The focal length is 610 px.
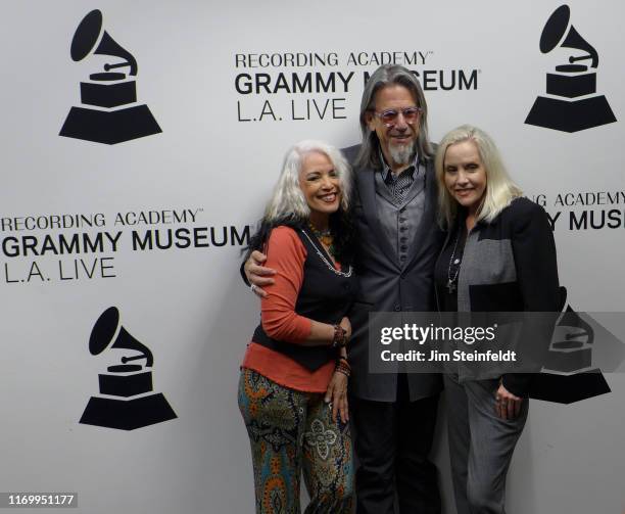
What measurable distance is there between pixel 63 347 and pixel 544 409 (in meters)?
1.83

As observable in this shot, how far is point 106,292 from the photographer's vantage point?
2219 mm

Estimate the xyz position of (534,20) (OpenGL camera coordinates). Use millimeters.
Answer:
(792, 841, -2186)

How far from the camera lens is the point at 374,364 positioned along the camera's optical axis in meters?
2.01

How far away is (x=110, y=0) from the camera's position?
2.10 meters

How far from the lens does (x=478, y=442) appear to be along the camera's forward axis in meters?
1.83

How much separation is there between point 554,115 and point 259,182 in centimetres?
110

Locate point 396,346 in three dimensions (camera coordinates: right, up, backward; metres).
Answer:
(0.27, -0.29, -1.99)

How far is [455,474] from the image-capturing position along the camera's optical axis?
81.5 inches

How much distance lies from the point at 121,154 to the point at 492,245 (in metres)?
1.31

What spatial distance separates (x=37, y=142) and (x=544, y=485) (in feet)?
7.53

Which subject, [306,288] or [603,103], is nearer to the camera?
[306,288]

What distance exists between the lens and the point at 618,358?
238 cm

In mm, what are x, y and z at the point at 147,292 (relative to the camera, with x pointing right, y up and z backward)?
(-600, -130, -2230)

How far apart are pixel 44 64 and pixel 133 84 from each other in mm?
304

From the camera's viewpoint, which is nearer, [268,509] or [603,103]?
[268,509]

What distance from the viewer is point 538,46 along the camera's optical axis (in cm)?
219

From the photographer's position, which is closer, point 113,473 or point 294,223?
point 294,223

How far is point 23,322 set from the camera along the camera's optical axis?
86.8 inches

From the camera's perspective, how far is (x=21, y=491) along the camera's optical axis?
7.50 feet

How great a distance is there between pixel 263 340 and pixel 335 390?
28 cm
